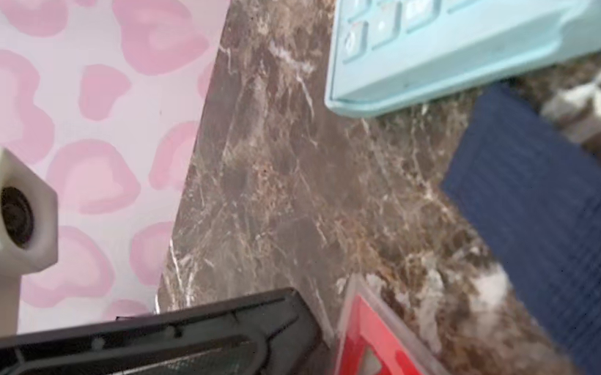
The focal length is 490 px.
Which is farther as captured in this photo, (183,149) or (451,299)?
(183,149)

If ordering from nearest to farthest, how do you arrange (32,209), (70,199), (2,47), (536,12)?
(536,12) → (32,209) → (2,47) → (70,199)

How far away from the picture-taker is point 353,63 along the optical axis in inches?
5.37

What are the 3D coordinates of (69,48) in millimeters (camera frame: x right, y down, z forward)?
(-150, -82, 348)

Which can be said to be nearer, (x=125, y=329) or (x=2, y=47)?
(x=125, y=329)

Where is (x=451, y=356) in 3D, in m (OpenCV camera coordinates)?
(0.035, 0.037, 0.107)

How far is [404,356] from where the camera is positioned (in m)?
0.113

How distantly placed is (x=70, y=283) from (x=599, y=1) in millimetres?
410

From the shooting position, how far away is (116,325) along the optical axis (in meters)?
0.113

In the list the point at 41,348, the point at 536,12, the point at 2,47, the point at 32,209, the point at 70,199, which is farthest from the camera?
the point at 70,199

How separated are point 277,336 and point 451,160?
0.057 metres

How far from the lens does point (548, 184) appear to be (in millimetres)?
91

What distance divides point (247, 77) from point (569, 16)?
0.182 meters

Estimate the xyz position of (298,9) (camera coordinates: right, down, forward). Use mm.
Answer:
(0, -65, 210)

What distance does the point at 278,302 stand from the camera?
118 millimetres

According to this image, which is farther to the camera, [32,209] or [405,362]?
[32,209]

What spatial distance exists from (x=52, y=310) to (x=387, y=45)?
38.1cm

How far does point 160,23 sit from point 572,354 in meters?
0.340

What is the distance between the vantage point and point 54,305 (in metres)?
0.406

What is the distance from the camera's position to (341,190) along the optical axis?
160mm

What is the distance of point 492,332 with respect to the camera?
0.327 feet

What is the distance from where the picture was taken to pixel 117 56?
1.179ft
